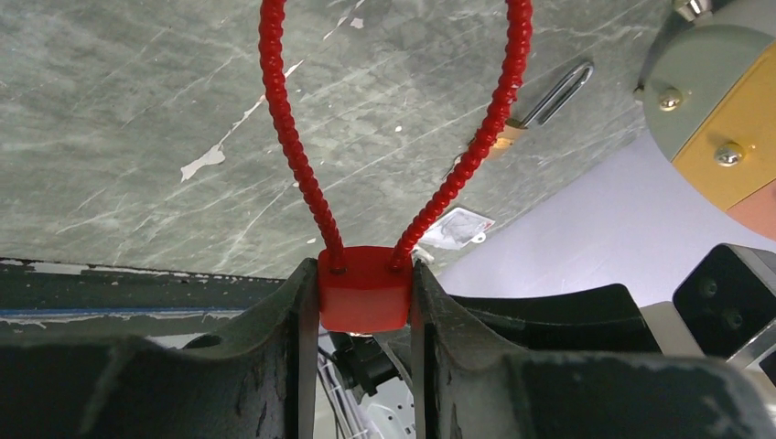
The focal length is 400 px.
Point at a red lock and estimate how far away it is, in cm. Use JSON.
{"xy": [364, 293], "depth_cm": 13.0}
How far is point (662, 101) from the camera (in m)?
0.407
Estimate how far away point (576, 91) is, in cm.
42.5
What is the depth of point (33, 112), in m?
0.183
